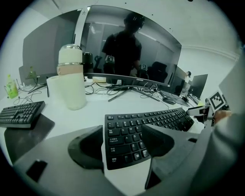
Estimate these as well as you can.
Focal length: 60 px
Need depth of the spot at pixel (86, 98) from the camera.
25.1 cm
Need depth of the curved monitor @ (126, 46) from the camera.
21.0 cm
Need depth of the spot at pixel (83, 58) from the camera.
20.0 cm
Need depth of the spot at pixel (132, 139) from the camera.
11.5 cm
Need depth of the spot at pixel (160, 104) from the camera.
32.1 cm
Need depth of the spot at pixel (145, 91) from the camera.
47.4 cm
